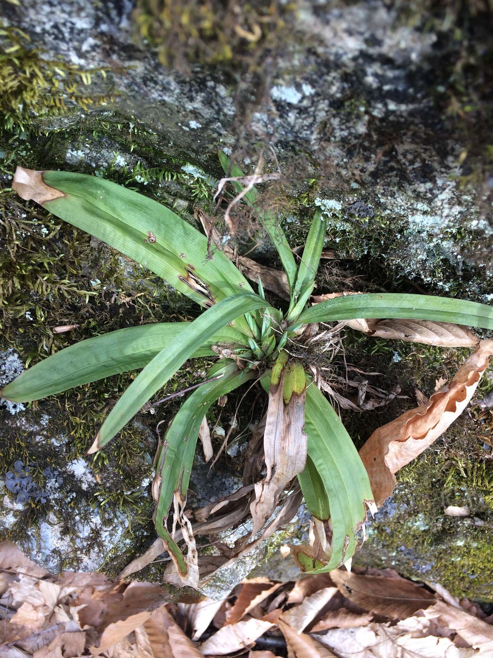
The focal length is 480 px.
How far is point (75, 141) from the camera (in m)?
0.346
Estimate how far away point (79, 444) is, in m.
0.373
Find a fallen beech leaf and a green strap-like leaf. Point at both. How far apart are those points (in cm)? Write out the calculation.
Fallen beech leaf: at (409, 329), depth: about 36.5 cm
Green strap-like leaf: at (147, 236), depth: about 33.8 cm
Offset across the image: about 20.3 cm
Depth offset = 36.5 - 33.8 = 2.7 cm
Total distance = sqrt(offset across the image^2 + depth offset^2) = sqrt(20.3^2 + 2.7^2) = 20.5 cm
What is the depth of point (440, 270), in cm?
36.2
